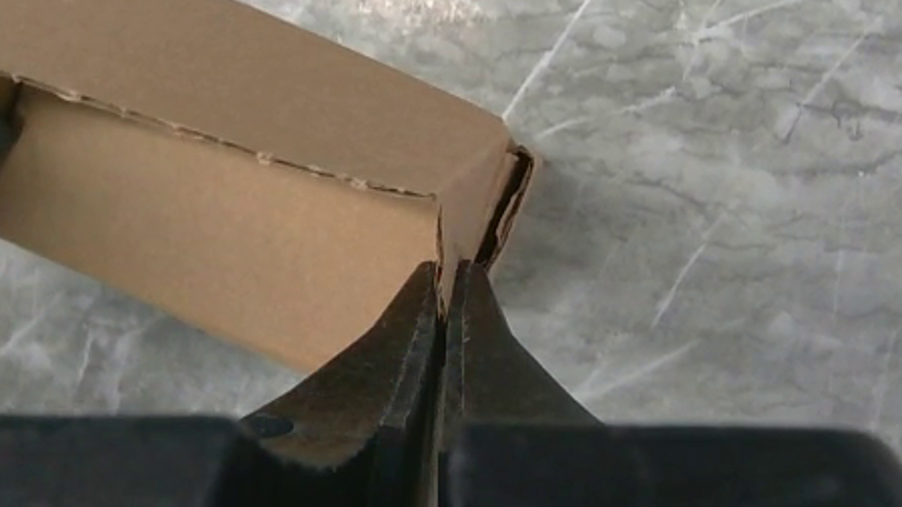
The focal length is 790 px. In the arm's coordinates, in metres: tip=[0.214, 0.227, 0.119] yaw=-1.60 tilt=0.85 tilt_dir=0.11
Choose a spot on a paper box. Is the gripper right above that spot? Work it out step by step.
Paper box: at (221, 111)
Spot straight below the gripper: (516, 230)
Gap right in the image ≈ -0.039 m
Gap up in the image ≈ 0.033 m
Image right, in the arm's axes = (cos(yaw), sin(yaw)) = (cos(-1.60), sin(-1.60)) = (-0.029, -1.000)
Image up, in the arm's axes = (-sin(yaw), cos(yaw)) = (1.000, -0.029)
Move = gap right * image right + gap up * image up = -0.039 * (-0.029, -1.000) + 0.033 * (1.000, -0.029) = (0.034, 0.038) m
Target = tip + move = (0.214, 0.227) + (0.034, 0.038) = (0.248, 0.265) m
Distance to move = sqrt(0.034^2 + 0.038^2) = 0.051 m
Lined up (within 0.02 m)? 0.051 >= 0.02, so no
